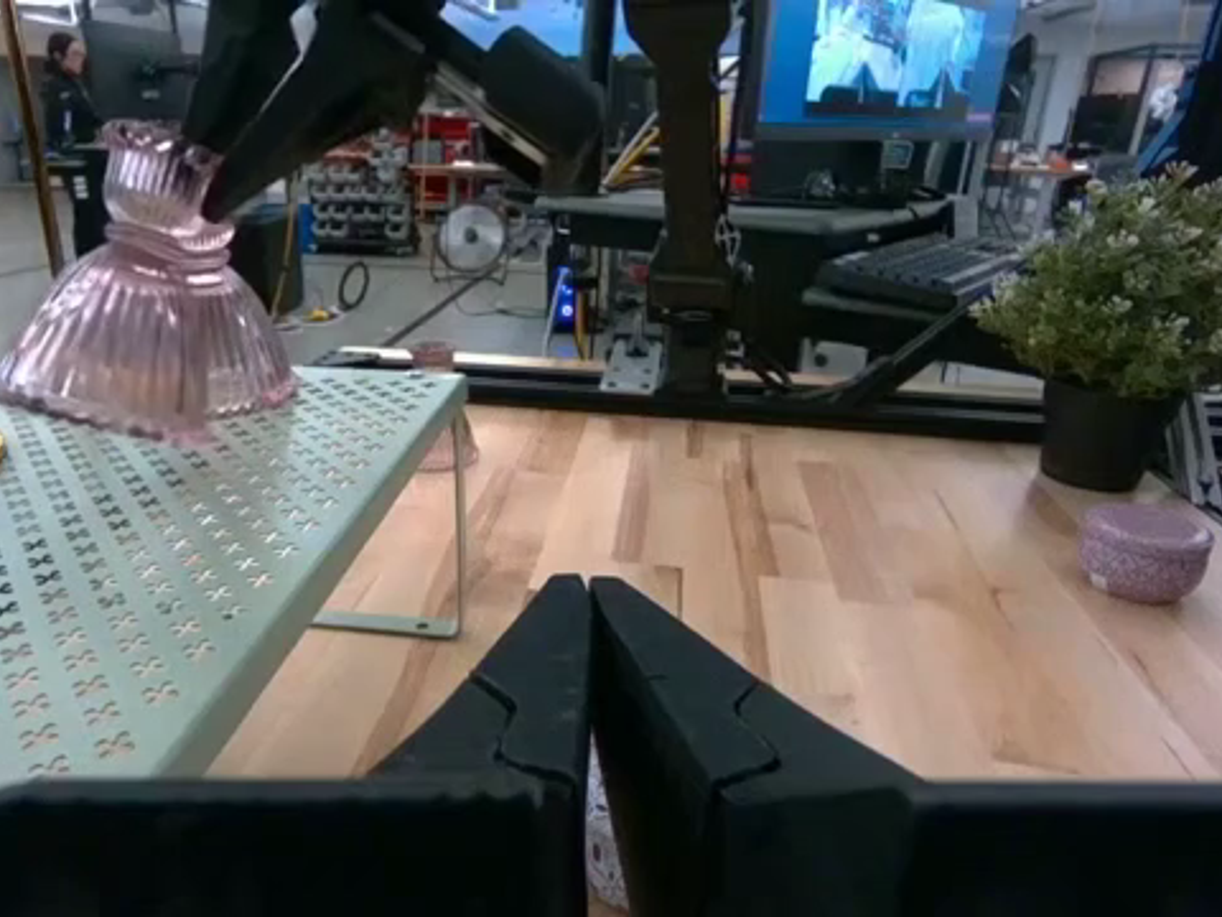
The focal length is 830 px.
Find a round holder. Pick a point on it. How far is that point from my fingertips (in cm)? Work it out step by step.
Where the fingertips would meet: at (590, 611), depth: about 11.0 cm
Round holder: at (1144, 548), depth: about 47.5 cm
Forward = object depth - fingertip depth = 47.5 - 11.0 = 36.5 cm
Right of the fingertips: about 35.7 cm
Down from the fingertips: about 2.9 cm
Total distance = sqrt(forward^2 + right^2 + down^2) = sqrt(36.5^2 + 35.7^2 + 2.9^2) = 51.1 cm
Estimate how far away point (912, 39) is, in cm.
112.0
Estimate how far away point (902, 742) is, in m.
0.384
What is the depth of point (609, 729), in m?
0.088
